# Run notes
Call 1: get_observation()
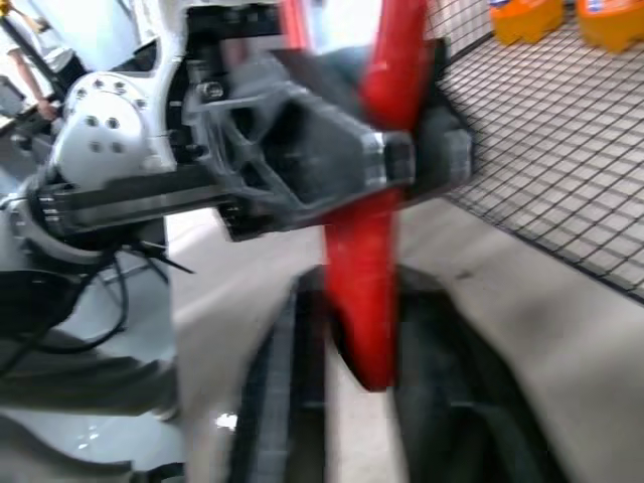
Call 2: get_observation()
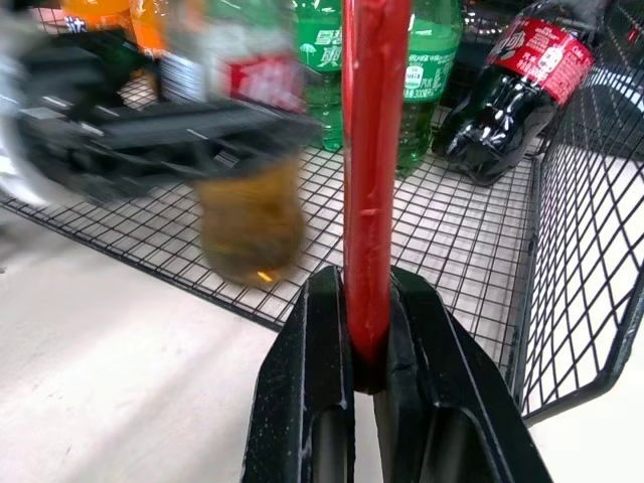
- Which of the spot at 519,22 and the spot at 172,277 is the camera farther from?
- the spot at 519,22
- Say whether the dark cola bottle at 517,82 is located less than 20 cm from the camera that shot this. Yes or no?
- no
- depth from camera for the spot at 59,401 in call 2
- 15.8 cm
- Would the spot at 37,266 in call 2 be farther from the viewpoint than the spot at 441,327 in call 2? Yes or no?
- yes
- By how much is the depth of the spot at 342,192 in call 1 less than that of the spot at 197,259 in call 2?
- 16.4 cm
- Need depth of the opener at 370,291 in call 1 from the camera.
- 6.7 cm
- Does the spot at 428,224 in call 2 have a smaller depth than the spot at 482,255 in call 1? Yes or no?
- no
